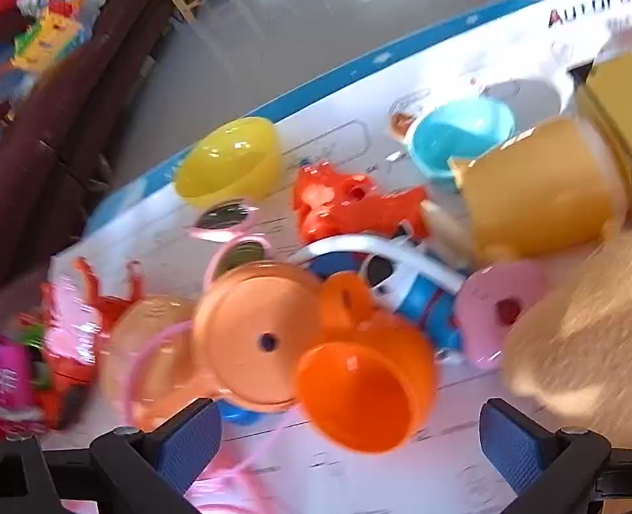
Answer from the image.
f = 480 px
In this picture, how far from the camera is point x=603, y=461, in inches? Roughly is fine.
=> 3 in.
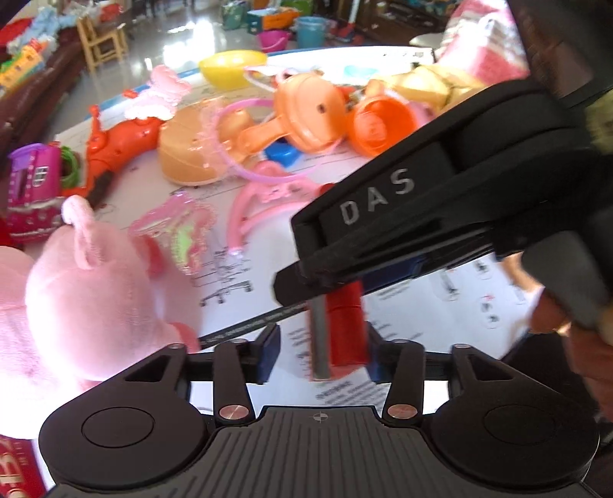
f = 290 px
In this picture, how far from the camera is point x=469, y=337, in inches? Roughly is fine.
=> 8 in.
